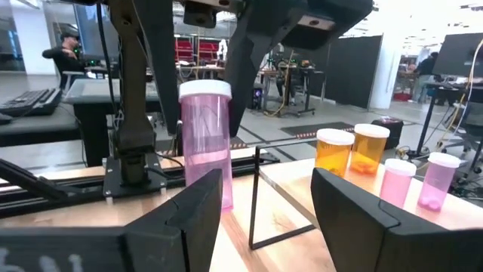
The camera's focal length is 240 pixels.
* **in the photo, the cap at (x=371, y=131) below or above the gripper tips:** above
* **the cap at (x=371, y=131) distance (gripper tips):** 28.1 cm
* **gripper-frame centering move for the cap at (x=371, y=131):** right 16.4 cm, down 5.5 cm
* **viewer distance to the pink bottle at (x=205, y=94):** 11.6 cm
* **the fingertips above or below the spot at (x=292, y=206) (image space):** above
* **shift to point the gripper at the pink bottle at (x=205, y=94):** left 2.9 cm, up 3.4 cm
